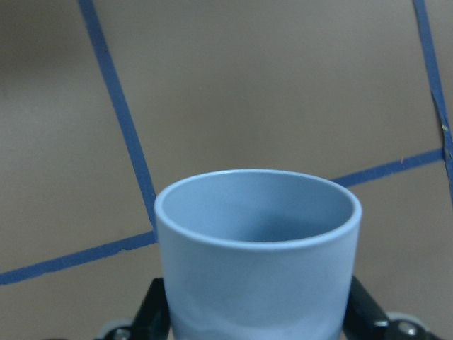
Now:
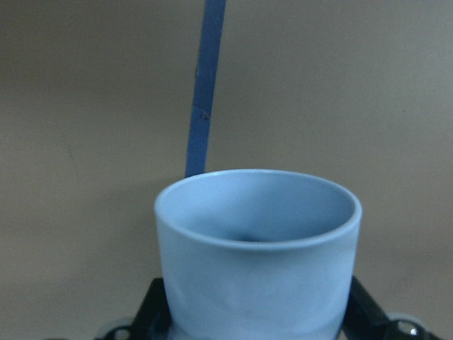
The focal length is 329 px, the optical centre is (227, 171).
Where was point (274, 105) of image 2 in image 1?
[150, 24]
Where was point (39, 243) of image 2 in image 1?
[36, 189]
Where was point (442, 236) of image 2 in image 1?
[319, 67]
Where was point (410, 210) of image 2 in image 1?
[284, 57]
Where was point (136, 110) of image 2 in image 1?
[59, 69]
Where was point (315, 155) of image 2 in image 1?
[195, 47]
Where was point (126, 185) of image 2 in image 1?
[75, 124]
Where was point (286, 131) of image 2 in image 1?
[167, 39]
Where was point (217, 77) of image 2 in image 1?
[102, 23]
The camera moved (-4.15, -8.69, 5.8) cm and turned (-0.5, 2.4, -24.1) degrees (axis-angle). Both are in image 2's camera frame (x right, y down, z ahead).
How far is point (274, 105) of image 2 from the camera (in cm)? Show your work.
In image 1: (150, 24)
Lens distortion: small
With the camera's turn undone = (150, 24) rotated by (0.5, -2.4, 24.1) degrees = (204, -2)
Shift in y = -2 - 105 = -107 px
Pixels from centre = -2 - 171 = -173 px
Depth = (focal length · move down - pixels from centre · move ahead) / shift = (329 · (-8.69) - (-173) · 5.8) / (-107) = (-2859.01 - (-1003.4)) / (-107) = -1855.61 / (-107) = 17.3 cm
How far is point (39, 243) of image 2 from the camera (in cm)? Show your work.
In image 1: (36, 189)
Lens distortion: small
With the camera's turn undone = (36, 189) rotated by (0.5, -2.4, 24.1) degrees = (28, 102)
Shift in y = 102 - 243 = -141 px
Pixels from centre = 102 - 171 = -69 px
Depth = (focal length · move down - pixels from centre · move ahead) / shift = (329 · (-8.69) - (-69) · 5.8) / (-141) = (-2859.01 - (-400.2)) / (-141) = -2458.81 / (-141) = 17.4 cm
